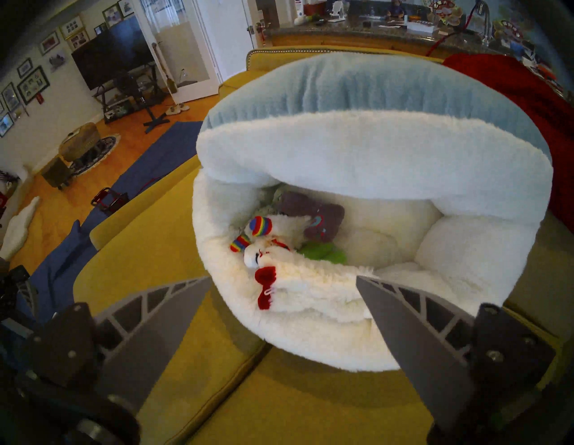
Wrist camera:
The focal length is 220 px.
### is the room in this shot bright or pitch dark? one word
bright

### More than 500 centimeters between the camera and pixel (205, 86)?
No

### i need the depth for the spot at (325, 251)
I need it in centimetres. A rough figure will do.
36

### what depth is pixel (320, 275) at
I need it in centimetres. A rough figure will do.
26

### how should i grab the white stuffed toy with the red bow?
gently, around its soft body

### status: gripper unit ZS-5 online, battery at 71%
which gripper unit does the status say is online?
unit ZS-5

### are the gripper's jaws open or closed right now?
the jaws are open and spread apart.

